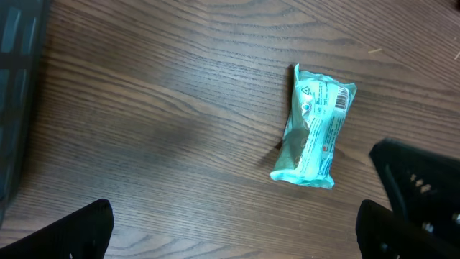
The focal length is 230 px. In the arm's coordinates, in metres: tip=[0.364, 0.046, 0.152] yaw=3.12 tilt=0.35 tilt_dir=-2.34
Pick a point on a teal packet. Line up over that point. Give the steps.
Teal packet: at (323, 96)
Where the gripper would land: (193, 132)
Offset right in the picture ≈ 0.130 m
Offset up in the picture ≈ 0.038 m
Picture right, in the arm's axes = (cos(yaw), sin(yaw)) = (cos(3.12), sin(3.12)) = (-1.000, 0.022)
Picture up, in the arm's axes = (-sin(yaw), cos(yaw)) = (-0.022, -1.000)
Move = offset right × picture right + offset up × picture up = 0.130 × (-1.000, 0.022) + 0.038 × (-0.022, -1.000) = (-0.131, -0.035) m
Target = tip + move = (0.364, 0.046) + (-0.131, -0.035) = (0.233, 0.011) m
Distance to move = √((-0.131)² + (-0.035)²) = 0.136 m
Lined up before the move (within 0.02 m)? 0.136 ≥ 0.02, so no
